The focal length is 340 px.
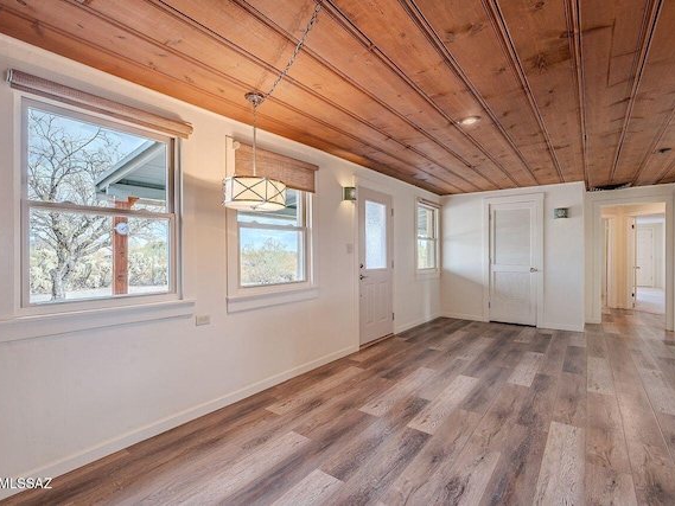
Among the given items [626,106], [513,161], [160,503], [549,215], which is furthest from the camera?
[549,215]

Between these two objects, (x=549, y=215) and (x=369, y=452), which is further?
(x=549, y=215)

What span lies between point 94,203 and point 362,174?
290 cm

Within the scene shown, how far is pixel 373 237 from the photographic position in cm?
451

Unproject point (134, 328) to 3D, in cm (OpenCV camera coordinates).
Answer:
(-129, 48, 212)

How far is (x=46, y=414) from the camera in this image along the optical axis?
1775 millimetres

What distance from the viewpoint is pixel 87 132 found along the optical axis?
6.46 ft

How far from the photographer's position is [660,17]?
1541mm

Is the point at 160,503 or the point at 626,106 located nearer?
the point at 160,503

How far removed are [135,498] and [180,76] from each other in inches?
90.8

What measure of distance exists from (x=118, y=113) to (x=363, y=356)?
323 centimetres

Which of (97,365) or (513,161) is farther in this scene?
(513,161)

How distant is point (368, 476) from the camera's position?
1.85m

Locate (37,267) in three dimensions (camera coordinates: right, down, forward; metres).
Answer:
(-1.62, 0.08, 1.79)

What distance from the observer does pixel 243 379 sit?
2797 mm

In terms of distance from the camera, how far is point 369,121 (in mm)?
2729

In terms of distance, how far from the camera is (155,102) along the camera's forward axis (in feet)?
7.31

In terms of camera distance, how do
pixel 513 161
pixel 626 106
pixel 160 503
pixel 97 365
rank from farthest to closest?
pixel 513 161 → pixel 626 106 → pixel 97 365 → pixel 160 503

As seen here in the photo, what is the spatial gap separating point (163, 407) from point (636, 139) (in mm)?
4554

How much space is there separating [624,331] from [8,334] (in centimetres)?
691

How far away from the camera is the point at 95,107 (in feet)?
6.33

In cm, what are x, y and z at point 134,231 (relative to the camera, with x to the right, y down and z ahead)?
(-132, -14, 218)

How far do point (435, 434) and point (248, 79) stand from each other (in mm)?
2574
